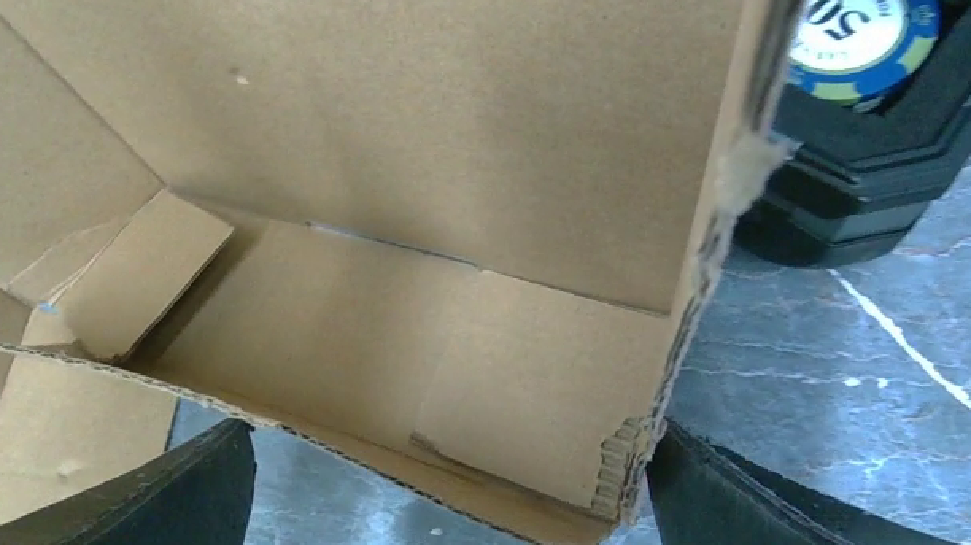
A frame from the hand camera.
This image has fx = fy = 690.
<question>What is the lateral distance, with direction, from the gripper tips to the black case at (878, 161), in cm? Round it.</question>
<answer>Right by 8 centimetres</answer>
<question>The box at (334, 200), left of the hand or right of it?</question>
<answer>Left</answer>
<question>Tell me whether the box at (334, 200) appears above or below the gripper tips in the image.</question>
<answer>Above</answer>
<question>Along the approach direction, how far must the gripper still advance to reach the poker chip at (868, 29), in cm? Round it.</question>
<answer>6 centimetres</answer>
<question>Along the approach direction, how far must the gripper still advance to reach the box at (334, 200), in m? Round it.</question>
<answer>0.07 metres</answer>
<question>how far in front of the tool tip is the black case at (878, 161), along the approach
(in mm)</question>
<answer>31 millimetres</answer>
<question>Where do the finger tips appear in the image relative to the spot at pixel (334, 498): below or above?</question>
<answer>Above</answer>
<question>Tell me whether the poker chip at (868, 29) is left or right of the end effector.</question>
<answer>Right</answer>
